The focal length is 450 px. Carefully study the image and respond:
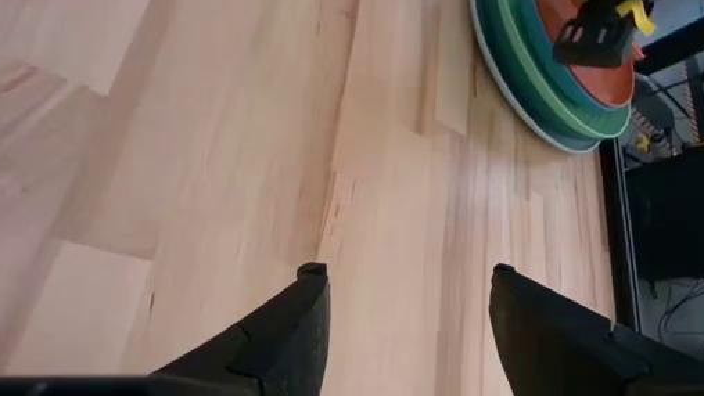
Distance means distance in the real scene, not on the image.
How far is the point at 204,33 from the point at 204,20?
1.0 centimetres

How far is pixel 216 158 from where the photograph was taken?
0.873 ft

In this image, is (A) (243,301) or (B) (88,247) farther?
(A) (243,301)

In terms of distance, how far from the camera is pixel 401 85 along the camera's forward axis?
38.0 centimetres

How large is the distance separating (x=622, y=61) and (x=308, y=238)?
286 millimetres

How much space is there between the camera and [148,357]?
0.716 ft

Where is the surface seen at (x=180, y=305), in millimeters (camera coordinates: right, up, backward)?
(-87, -55, -233)

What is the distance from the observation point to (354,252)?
30.4cm

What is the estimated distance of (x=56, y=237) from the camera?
0.21 m

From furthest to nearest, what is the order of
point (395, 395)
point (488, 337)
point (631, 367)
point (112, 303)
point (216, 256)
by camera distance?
point (488, 337), point (395, 395), point (216, 256), point (112, 303), point (631, 367)

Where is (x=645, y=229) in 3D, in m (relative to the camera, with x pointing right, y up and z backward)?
(1.516, -0.161, -2.240)

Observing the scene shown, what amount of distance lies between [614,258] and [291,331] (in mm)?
544

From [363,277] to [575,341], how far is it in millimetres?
237

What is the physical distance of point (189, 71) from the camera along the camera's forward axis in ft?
0.89

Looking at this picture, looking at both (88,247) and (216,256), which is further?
(216,256)

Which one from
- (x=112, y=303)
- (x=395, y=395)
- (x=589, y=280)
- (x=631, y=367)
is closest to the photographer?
(x=631, y=367)

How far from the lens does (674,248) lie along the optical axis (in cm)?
213.5

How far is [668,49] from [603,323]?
2.50 meters

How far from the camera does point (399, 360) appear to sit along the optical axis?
0.991 feet

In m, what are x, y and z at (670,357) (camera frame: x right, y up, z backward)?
(0.046, -0.023, -0.062)

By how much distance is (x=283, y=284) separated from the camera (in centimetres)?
26.9

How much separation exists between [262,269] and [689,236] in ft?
8.17
